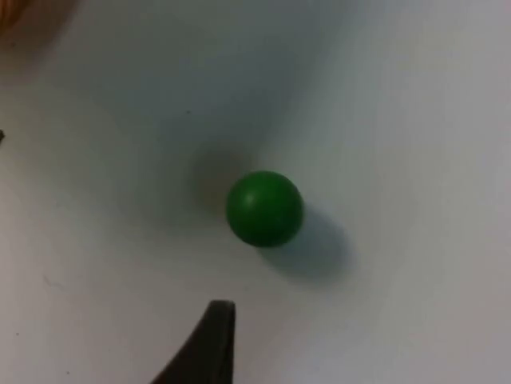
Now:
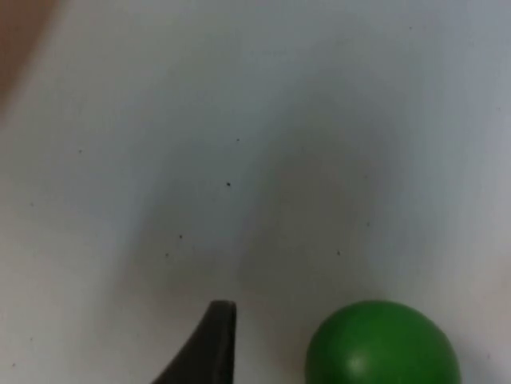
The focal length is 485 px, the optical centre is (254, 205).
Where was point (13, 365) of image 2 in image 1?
[68, 203]
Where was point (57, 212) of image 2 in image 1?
[99, 119]
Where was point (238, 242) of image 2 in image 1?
[205, 145]
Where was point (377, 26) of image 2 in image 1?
[294, 31]
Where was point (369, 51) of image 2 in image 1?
[288, 45]
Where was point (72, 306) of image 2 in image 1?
[105, 172]
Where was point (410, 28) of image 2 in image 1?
[313, 34]
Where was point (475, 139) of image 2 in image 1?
[343, 100]
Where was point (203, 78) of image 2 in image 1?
[191, 50]
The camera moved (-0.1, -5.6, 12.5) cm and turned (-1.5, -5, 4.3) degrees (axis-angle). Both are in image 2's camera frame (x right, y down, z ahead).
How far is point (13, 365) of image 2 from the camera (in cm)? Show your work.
Same point in image 1: (68, 203)
Lens distortion: small
With the camera's turn undone = (68, 203) rotated by (1.5, 5, -4.3) degrees = (115, 203)
Shift in y = 203 − 365 = -162 px
Pixels from centre = 203 − 205 = -2 px
Depth = (focal length × move down − pixels from centre × move ahead) / shift = (485 × (-5.6) − (-2) × 12.5) / (-162) = (-2716 − (-25)) / (-162) = -2691 / (-162) = 16.6 cm
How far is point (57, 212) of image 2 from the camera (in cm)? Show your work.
Same point in image 1: (99, 119)
Lens distortion: small
With the camera's turn undone = (99, 119) rotated by (1.5, 5, -4.3) degrees = (138, 118)
Shift in y = 118 − 212 = -94 px
Pixels from centre = 118 − 205 = -87 px
Depth = (focal length × move down − pixels from centre × move ahead) / shift = (485 × (-5.6) − (-87) × 12.5) / (-94) = (-2716 − (-1087.5)) / (-94) = -1628.5 / (-94) = 17.3 cm
